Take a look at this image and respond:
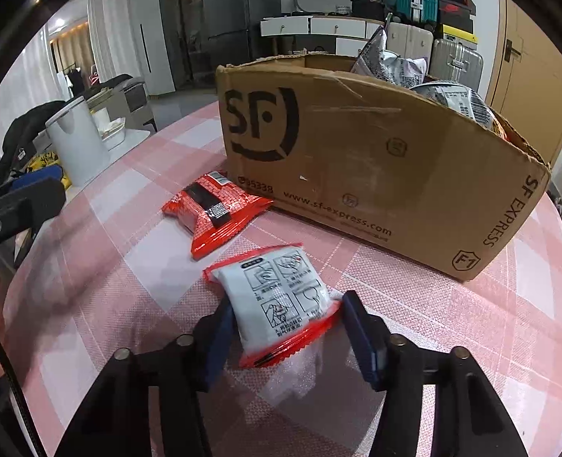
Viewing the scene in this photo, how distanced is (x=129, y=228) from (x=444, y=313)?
0.27 meters

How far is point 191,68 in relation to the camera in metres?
2.32

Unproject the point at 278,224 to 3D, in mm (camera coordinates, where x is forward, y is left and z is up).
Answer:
(178, 2, 3)

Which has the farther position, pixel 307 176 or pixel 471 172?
pixel 307 176

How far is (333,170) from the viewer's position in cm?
13.0

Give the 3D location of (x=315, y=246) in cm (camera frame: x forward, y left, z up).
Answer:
(16.1, -2.5, -1.3)

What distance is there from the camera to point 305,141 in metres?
0.12

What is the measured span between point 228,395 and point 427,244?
0.15 m

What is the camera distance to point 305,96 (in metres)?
0.10

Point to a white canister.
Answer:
(77, 139)

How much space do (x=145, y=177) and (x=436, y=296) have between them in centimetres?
32.2

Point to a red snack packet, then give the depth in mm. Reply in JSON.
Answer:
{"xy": [213, 210], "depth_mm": 162}

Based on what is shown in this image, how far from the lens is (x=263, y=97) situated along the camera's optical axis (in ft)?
0.37

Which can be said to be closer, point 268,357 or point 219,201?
point 268,357

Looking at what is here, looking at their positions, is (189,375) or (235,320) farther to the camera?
(235,320)

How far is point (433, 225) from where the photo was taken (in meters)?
0.12

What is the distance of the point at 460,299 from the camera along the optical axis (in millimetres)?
120

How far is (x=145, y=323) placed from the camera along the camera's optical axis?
0.415 ft

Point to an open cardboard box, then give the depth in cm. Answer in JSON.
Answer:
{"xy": [372, 158], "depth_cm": 11.0}

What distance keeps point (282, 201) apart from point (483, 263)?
15.6 cm
